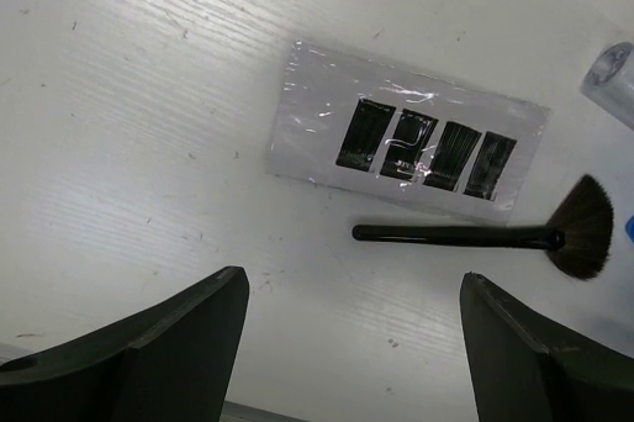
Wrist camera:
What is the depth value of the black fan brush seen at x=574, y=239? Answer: 34.6 centimetres
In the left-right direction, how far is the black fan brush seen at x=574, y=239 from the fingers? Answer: 15.1 centimetres to the right
